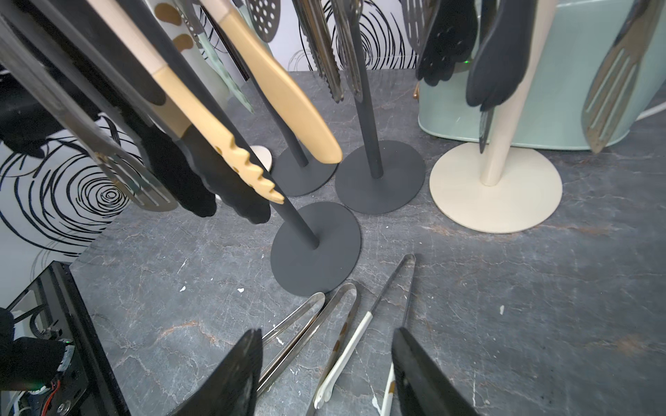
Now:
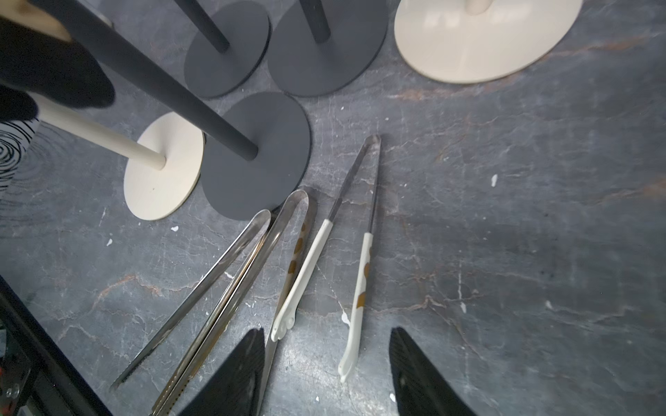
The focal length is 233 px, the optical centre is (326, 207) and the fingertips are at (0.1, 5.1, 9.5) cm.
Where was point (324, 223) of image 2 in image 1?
[367, 315]
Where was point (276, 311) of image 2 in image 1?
[318, 383]
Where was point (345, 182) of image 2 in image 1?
[385, 284]
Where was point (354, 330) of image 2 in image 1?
[384, 412]
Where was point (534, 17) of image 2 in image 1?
[528, 197]
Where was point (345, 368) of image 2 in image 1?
out of view
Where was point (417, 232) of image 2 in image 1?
[440, 338]
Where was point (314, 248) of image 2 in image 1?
[357, 334]
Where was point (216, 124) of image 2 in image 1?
[292, 215]
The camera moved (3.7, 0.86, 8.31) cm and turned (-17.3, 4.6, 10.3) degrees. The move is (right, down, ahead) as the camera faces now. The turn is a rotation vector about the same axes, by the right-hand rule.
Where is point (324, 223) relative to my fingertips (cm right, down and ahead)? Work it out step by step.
In image 1: (367, 315)
Lens distortion: small
With the camera's turn undone = (367, 315) rotated by (17.3, -4.6, -10.3) degrees = (356, 231)
Disparity in x = 356 − 324 = 32 px
Pixels from centre = 356 − 326 = 30 px
Depth = (focal length × move right − pixels from centre × move ahead) ÷ disparity = (233 × 3.7 − 30 × 8.31) ÷ 32 = (862.1 − 249.3) ÷ 32 = 612.8 ÷ 32 = 19.1 cm
Right of the camera = (x − centre x) × depth ÷ focal length = (324 − 326) × 19.1 ÷ 233 = -0.2 cm
Down from the camera = (y − centre y) × depth ÷ focal length = (223 − 207) × 19.1 ÷ 233 = 1.3 cm
From the fingertips = (right, down, depth) − fingertips = (-0.2, 1.3, 19.1) − (0.1, 5.1, 9.5) = (-0.3, -3.8, 9.6) cm
Would the fingertips close on that exact spot? no
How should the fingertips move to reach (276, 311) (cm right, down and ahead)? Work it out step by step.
In image 1: (318, 383)
Lens distortion: small
With the camera's turn undone = (318, 383) rotated by (17.3, -4.6, -10.3) degrees = (323, 291)
Disparity in x = 323 − 276 = 47 px
Pixels from centre = 323 − 326 = -3 px
Depth = (focal length × move right − pixels from centre × move ahead) ÷ disparity = (233 × 3.7 − (-3) × 8.31) ÷ 47 = (862.1 − (-24.93)) ÷ 47 = 887.03 ÷ 47 = 18.9 cm
Right of the camera ≈ -4.0 cm
Down from the camera ≈ 7.9 cm
From the fingertips = (right, down, depth) − fingertips = (-4.0, 7.9, 18.9) − (0.1, 5.1, 9.5) = (-4.1, 2.8, 9.4) cm
Would the fingertips close on that exact spot? no
